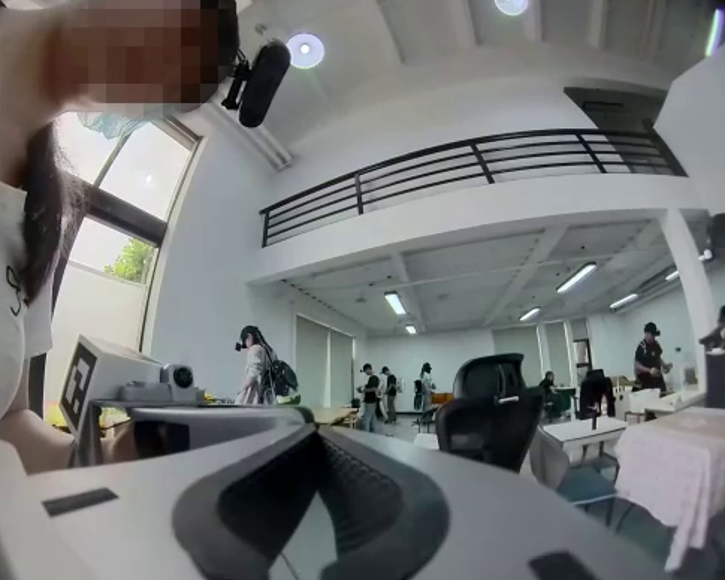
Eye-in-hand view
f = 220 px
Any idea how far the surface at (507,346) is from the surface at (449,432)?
It's about 5.06 meters.
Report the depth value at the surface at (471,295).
Close to 4.23 meters.
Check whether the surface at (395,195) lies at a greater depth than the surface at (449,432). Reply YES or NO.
YES.
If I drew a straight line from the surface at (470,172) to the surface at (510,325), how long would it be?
Straight line: 3.89 meters.
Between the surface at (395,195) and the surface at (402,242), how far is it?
approx 0.73 meters
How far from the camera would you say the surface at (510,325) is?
I'd estimate 4.87 meters.
